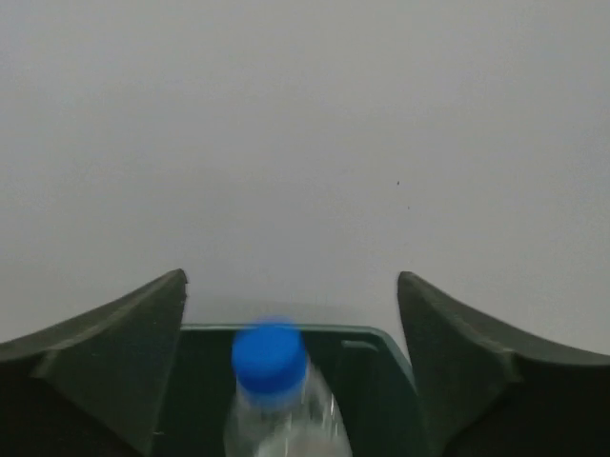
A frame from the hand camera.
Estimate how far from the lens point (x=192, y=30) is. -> 35.8 centimeters.
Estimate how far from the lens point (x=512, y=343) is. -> 7.7 centimeters.
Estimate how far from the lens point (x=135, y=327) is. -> 10.5 centimeters.
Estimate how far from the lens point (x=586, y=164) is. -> 40.2 centimeters.
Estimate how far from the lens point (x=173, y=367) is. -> 36.4 centimeters.
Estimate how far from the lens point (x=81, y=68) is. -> 36.2 centimeters.
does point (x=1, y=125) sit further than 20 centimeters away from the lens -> Yes.
